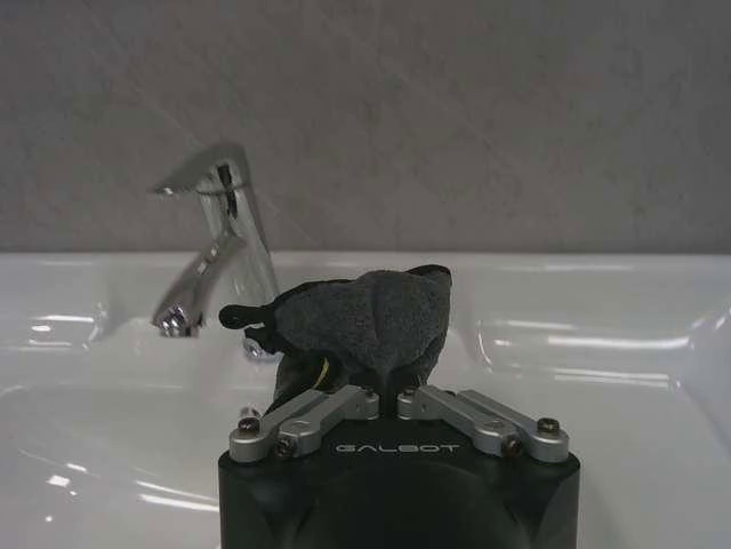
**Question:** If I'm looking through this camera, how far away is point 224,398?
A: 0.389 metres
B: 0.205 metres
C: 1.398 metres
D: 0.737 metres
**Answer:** A

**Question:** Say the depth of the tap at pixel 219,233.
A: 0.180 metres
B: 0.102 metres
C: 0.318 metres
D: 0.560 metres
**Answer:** C

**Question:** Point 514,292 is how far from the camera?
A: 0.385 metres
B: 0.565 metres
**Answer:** A

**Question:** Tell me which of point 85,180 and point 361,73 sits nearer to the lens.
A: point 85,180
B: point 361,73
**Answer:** B

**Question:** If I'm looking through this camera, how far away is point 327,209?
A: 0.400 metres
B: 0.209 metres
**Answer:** A

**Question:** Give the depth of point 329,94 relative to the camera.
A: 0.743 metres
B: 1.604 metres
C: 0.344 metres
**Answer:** C

